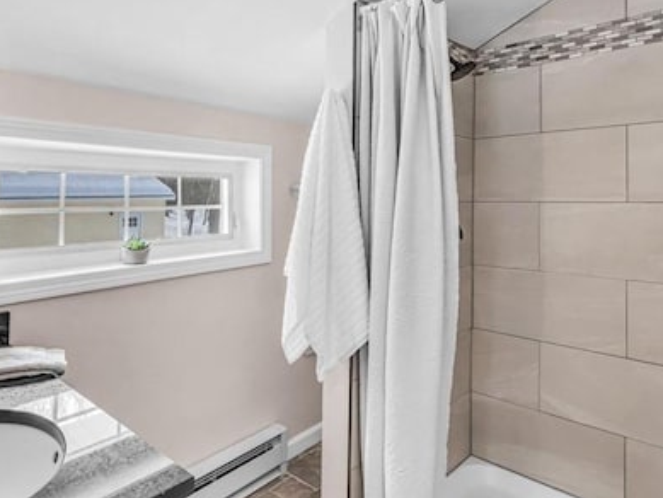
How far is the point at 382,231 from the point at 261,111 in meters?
0.97

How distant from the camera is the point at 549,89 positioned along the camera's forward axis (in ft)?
5.75

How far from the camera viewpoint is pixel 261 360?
217 centimetres

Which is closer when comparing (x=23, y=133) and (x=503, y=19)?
(x=23, y=133)

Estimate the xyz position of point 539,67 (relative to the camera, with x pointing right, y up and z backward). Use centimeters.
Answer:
(80, 71, -177)

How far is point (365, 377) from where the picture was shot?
1.47 meters

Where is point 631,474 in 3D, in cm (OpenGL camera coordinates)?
(101, -76, -174)

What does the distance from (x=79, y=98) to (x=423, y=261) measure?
1217 mm

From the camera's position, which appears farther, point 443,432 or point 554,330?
point 554,330

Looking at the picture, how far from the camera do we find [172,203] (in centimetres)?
190

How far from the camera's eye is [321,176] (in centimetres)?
135

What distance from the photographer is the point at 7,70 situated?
1169mm

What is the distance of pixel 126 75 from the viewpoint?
138 centimetres

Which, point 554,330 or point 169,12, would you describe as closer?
point 169,12

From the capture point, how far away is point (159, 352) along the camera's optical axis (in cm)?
171

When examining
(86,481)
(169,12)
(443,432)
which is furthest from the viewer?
(443,432)

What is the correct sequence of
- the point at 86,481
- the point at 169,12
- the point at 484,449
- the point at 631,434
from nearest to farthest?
the point at 86,481, the point at 169,12, the point at 631,434, the point at 484,449

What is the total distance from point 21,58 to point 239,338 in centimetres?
139

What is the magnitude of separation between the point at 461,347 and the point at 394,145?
3.36ft

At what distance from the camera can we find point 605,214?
1692 mm

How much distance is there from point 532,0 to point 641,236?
0.93 metres

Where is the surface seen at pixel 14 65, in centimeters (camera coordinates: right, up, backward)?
(-93, 54, -116)

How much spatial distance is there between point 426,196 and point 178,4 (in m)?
0.90
